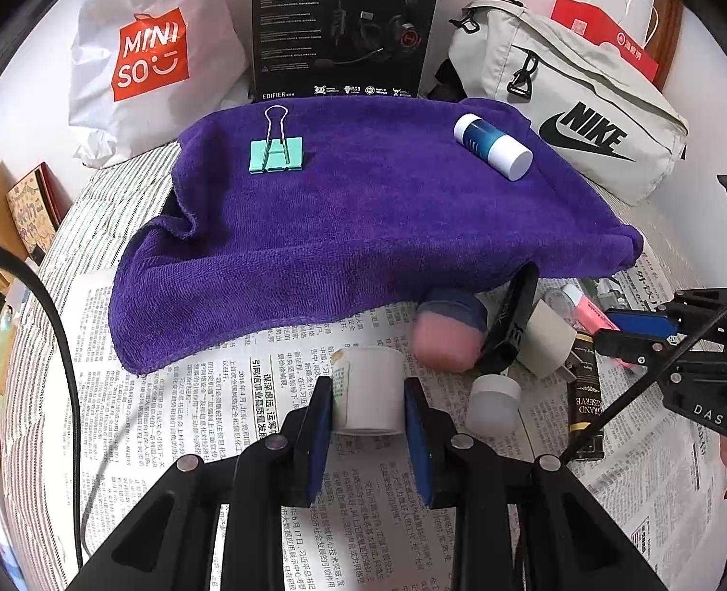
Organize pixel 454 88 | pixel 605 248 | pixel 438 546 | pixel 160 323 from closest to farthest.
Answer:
1. pixel 438 546
2. pixel 160 323
3. pixel 605 248
4. pixel 454 88

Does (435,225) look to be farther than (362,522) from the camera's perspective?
Yes

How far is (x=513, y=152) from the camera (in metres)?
0.211

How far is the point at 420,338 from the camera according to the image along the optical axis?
0.419ft

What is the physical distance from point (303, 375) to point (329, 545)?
0.077 metres

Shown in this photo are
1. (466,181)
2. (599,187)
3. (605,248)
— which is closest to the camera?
(605,248)

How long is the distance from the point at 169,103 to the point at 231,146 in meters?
0.110

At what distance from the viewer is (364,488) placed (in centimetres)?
10.1

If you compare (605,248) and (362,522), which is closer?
(362,522)

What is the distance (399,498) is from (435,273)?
103 mm

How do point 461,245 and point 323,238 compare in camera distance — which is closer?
point 461,245

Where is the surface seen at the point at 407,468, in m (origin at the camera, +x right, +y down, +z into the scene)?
(0.018, 0.072, 0.107)

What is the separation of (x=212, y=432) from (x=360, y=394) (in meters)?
0.072

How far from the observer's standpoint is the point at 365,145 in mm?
240

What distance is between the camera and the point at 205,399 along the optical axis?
117 millimetres

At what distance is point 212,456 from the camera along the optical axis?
0.102 metres

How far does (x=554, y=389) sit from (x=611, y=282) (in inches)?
5.16

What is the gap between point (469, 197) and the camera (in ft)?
0.684

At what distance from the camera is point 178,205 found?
5.68 inches

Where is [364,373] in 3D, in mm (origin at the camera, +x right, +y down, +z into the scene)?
(0, 28, 104)

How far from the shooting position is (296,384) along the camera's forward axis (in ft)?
0.415

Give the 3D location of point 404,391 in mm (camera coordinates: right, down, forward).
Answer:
(16, 37, 108)

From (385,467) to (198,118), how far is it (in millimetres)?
366
